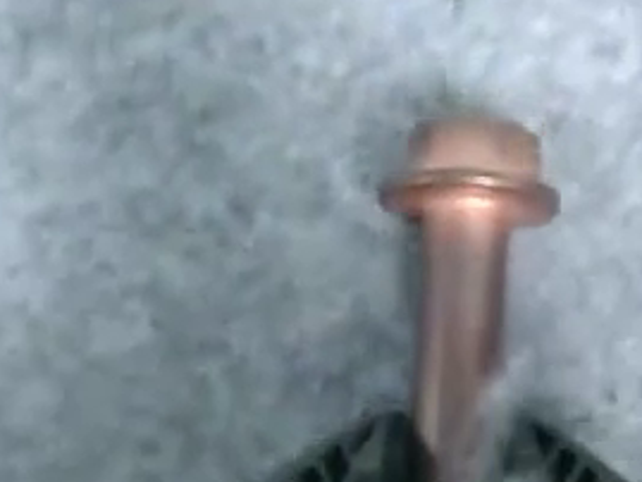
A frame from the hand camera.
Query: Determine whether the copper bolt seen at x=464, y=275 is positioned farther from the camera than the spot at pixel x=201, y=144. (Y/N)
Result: N
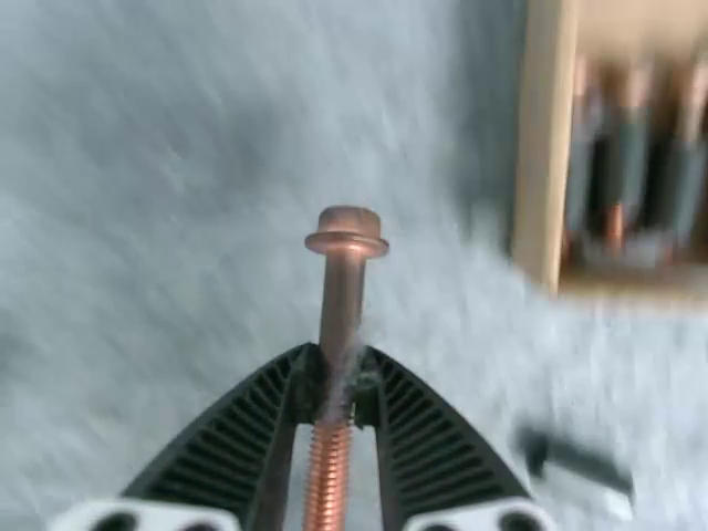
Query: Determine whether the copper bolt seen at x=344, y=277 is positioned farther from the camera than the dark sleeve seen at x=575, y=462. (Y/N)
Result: N
